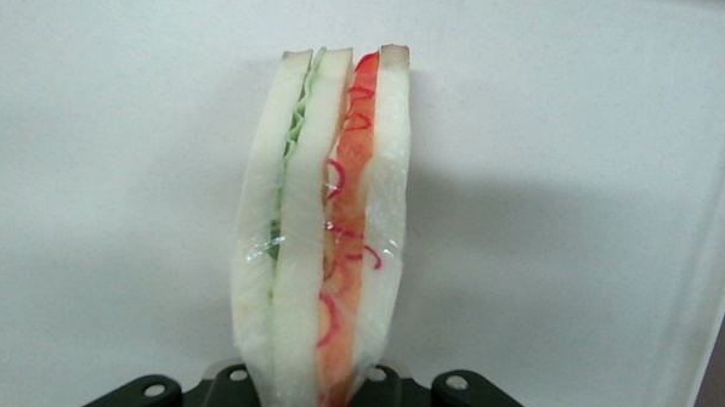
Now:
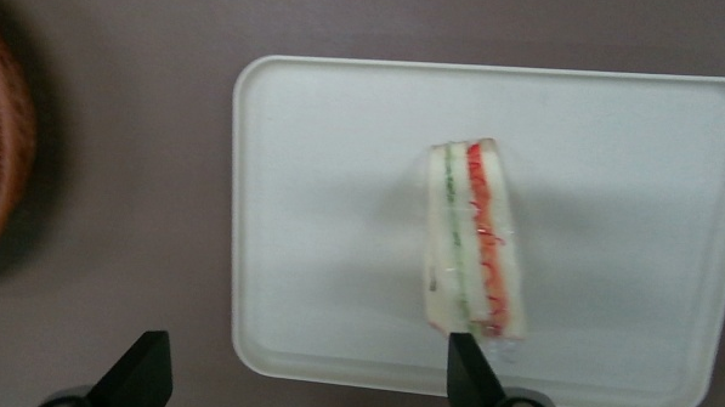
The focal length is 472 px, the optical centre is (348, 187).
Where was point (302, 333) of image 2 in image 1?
[42, 377]
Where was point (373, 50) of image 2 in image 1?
out of view
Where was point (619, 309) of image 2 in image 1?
[553, 354]
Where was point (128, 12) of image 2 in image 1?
out of view
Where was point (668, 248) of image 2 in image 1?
[633, 263]
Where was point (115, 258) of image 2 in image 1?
out of view
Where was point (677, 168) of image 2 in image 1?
[658, 135]
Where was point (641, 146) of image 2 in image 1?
[609, 94]
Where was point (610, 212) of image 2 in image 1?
[552, 199]
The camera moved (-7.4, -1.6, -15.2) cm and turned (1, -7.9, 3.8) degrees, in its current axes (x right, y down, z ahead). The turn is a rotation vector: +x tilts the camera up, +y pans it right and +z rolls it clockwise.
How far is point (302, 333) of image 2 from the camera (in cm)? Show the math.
Match in image 1: (42, 377)
Lens distortion: small
Corrected for the turn = (42, 377) rotated by (-1, 7.9, -3.8) degrees = (138, 389)
Parallax in x = 138 - 302 = -164 px
Pixels from centre = 138 - 348 = -210 px
Depth = (focal length * move right - pixels from centre * move ahead) / parallax = (472 * (-7.4) - (-210) * (-15.2)) / (-164) = (-3492.8 - 3192) / (-164) = -6684.8 / (-164) = 40.8 cm
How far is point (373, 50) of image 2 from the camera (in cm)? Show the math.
Match in image 1: out of view, so can't triangulate
Estimated depth ≈ 35.4 cm
